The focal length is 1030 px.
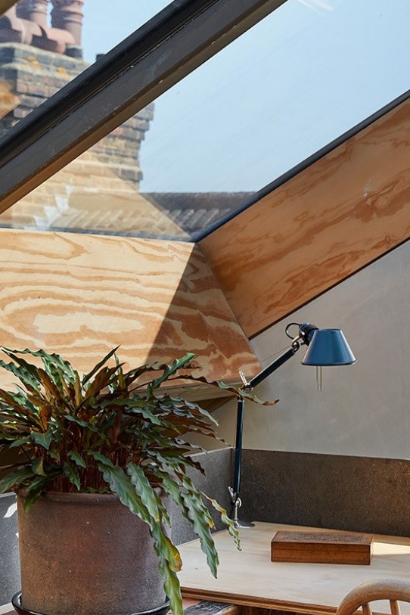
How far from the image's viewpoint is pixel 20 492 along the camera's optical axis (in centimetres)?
184

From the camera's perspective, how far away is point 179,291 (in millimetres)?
2856

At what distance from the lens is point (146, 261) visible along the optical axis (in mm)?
2727

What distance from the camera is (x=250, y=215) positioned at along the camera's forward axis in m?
2.89

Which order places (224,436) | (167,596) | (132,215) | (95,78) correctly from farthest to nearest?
(224,436) → (132,215) → (95,78) → (167,596)

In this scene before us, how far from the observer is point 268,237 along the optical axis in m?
2.90

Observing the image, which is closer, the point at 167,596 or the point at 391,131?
the point at 167,596

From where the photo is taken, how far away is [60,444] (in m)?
1.87

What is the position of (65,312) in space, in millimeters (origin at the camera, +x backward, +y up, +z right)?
(-2452, -12, -328)

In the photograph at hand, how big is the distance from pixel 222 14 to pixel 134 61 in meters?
0.21

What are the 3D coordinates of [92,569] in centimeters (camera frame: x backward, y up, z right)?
(-183, -46, -20)

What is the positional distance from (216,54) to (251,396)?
2.51 feet

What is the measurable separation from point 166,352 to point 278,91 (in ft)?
2.54

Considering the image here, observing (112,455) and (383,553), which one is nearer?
(112,455)

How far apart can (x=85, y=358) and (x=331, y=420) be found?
1377mm

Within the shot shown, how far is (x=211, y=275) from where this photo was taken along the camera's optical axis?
3.01m

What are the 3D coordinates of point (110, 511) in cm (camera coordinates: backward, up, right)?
(-182, -36, -16)

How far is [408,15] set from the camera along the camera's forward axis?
2395 millimetres

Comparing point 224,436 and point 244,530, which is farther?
point 224,436

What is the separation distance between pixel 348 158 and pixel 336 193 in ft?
0.34

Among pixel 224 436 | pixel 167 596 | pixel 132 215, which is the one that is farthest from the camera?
pixel 224 436

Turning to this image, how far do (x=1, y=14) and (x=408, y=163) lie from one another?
149 centimetres

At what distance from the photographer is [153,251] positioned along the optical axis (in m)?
2.76
